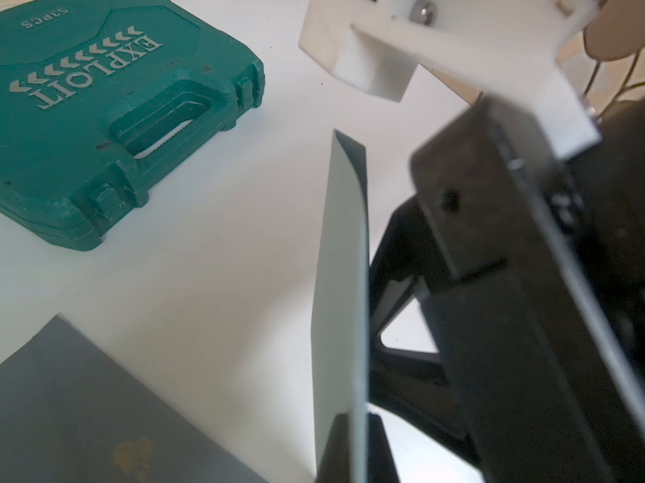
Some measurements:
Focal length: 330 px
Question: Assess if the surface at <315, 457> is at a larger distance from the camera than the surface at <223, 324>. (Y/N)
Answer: N

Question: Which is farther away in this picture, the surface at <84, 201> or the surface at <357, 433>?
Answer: The surface at <84, 201> is more distant.

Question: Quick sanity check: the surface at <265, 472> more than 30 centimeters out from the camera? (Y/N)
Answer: N

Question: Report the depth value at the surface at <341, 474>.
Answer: It's 6.9 centimeters away.

